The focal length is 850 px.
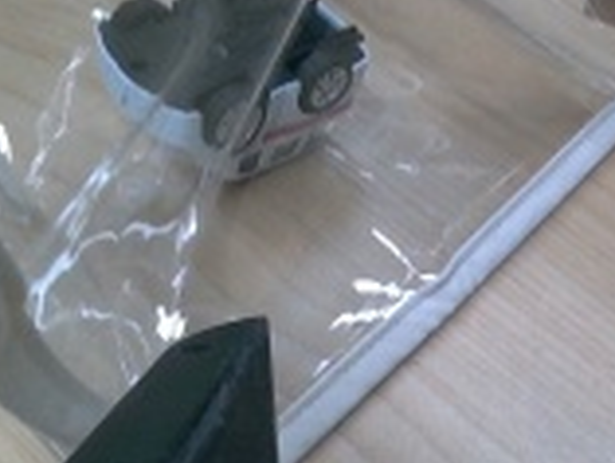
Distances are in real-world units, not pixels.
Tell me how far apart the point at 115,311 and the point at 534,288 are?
4.26 inches

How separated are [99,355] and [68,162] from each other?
0.201 feet

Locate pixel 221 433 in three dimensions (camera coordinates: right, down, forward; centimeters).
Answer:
(-0.8, 1.8, 7.9)

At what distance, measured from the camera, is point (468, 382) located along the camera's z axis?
0.686 feet

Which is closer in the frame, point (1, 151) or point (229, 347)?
point (229, 347)

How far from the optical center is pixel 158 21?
213mm

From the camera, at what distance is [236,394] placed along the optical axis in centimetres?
8.3

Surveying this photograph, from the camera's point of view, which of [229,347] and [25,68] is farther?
[25,68]

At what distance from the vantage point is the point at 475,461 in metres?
0.20

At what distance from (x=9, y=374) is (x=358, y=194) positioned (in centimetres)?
13.7

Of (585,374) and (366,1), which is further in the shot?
(366,1)

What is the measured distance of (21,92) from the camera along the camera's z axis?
26.6 cm

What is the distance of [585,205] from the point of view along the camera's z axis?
9.54 inches

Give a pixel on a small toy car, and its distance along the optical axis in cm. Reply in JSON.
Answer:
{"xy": [225, 60], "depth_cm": 21.0}

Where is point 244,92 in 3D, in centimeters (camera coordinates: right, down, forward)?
(-1.3, -3.2, 20.7)

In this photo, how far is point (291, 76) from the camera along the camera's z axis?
21.5 centimetres

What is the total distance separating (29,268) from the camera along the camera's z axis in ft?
0.76

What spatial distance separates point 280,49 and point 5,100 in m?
0.09
